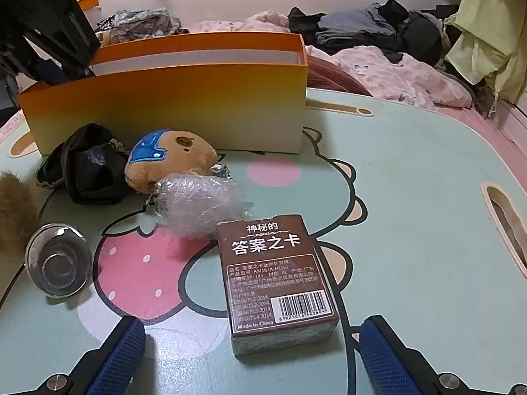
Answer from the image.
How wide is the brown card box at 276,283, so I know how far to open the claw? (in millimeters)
40 mm
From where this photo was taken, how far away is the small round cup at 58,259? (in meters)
0.126 m
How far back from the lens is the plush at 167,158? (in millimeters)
154 mm
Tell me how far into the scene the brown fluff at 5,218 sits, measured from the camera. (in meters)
0.125 m
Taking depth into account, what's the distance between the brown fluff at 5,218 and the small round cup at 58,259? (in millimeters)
47 mm
